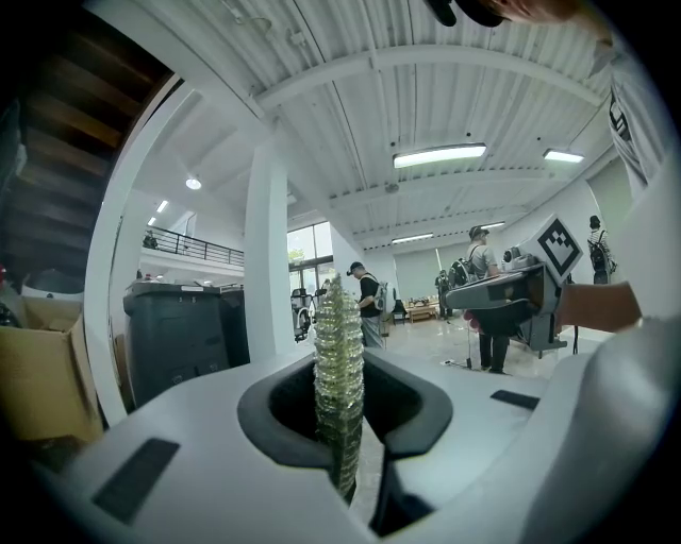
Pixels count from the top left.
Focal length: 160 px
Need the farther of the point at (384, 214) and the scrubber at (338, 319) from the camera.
The more distant is the point at (384, 214).
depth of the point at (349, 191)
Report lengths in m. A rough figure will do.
2.7 m or so.
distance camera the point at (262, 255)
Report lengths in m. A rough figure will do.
It's 1.0 m away.
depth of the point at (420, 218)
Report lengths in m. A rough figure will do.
Depth: 4.0 m.
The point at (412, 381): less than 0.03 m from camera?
Nope.
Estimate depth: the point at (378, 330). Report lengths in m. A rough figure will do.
The camera is 2.4 m from the point at (378, 330).
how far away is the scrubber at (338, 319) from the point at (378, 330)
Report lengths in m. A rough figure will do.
roughly 2.5 m
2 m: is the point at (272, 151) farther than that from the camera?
Nope.
